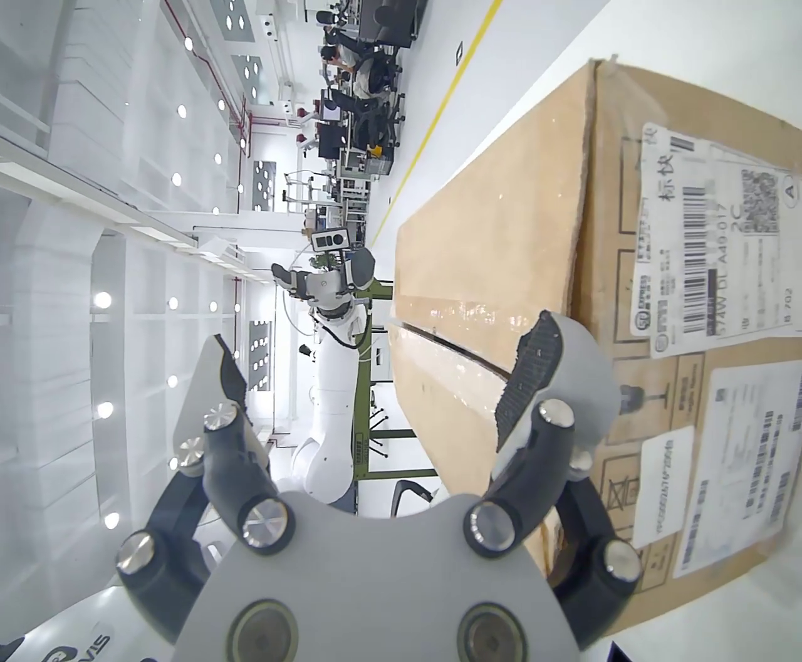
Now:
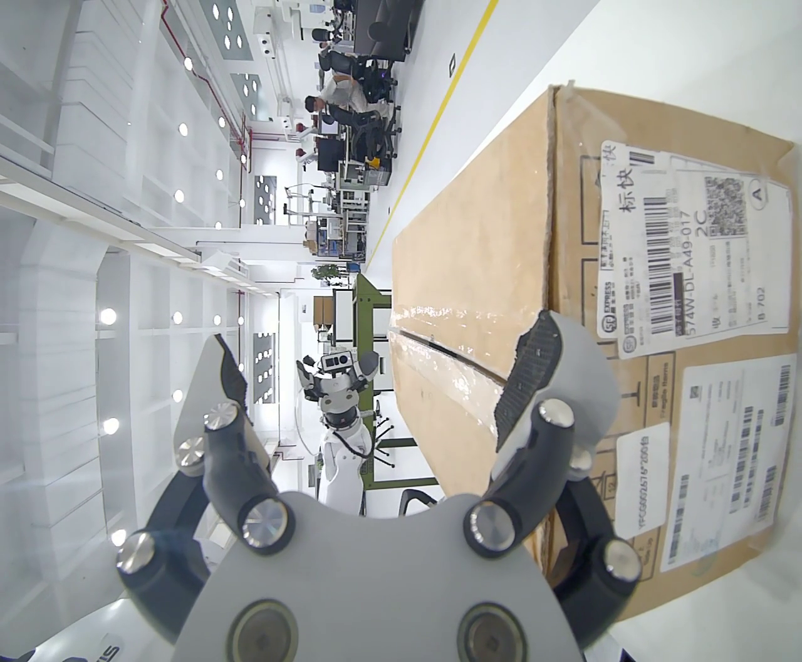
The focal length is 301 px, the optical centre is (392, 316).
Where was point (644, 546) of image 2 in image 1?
[660, 552]
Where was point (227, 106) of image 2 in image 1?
[227, 88]
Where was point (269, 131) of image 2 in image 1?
[270, 115]
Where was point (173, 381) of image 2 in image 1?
[168, 366]
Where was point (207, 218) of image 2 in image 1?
[204, 203]
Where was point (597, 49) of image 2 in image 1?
[618, 35]
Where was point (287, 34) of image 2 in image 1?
[290, 16]
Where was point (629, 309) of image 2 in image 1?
[663, 306]
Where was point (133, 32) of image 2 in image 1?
[133, 10]
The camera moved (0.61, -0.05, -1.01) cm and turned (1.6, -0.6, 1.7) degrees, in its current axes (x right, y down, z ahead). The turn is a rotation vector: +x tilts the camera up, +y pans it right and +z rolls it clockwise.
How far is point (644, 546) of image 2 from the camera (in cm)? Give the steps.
Match in image 1: (660, 552)
Lens distortion: too large to triangulate
Depth ≈ 11.2 cm
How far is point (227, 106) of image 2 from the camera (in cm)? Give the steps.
Match in image 1: (227, 88)
Lens distortion: too large to triangulate
Depth ≈ 568.3 cm
